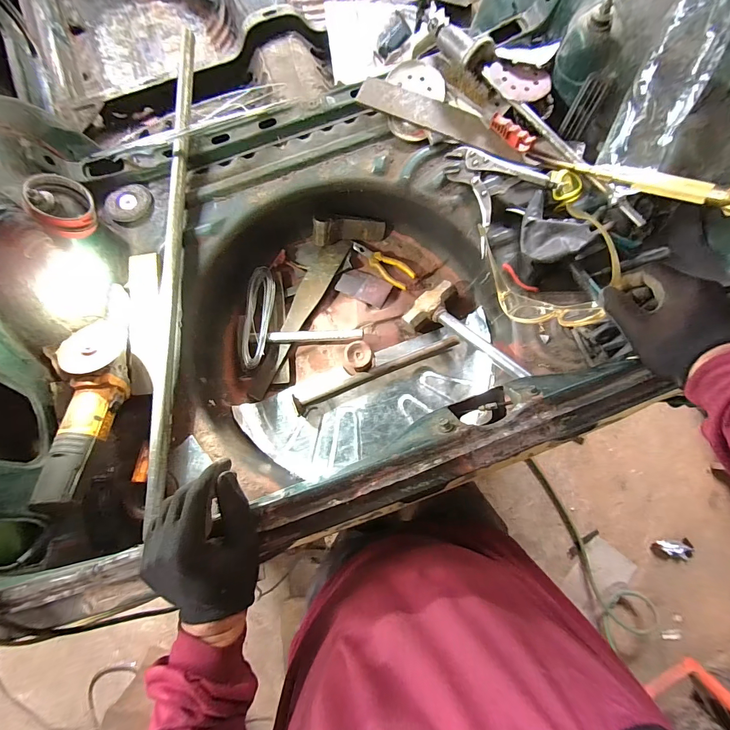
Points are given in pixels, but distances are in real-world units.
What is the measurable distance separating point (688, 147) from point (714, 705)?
1758 mm

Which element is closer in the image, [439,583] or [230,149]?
[439,583]

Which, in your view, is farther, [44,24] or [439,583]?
[44,24]

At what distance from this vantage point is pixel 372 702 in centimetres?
24.1

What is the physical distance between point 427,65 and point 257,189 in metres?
0.430

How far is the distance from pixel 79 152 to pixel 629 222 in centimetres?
114.5

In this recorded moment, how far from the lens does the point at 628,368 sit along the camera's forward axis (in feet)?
1.245

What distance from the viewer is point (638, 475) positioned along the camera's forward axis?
1430 mm

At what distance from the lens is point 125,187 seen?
2.239 feet

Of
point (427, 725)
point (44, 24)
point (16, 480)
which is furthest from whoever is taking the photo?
point (44, 24)

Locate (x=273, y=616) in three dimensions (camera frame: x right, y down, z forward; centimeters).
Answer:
(-35.2, 97.1, 133.6)

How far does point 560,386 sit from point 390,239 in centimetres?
55.4

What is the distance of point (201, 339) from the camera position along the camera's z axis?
0.688 metres

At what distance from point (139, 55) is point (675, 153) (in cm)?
159.5

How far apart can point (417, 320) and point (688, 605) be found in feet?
5.619

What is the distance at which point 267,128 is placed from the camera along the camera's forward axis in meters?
0.712

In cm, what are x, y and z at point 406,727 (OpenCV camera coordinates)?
(2.6, 22.6, 21.6)

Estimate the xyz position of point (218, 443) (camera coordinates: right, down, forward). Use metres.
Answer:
(-0.260, 0.140, 0.615)

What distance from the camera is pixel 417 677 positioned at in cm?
24.4

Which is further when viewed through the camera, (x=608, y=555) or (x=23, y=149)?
(x=608, y=555)

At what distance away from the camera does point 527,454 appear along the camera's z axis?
0.560 meters

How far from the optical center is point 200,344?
0.686 m

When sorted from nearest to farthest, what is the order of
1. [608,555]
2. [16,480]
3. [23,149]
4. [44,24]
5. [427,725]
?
[427,725] < [16,480] < [23,149] < [44,24] < [608,555]
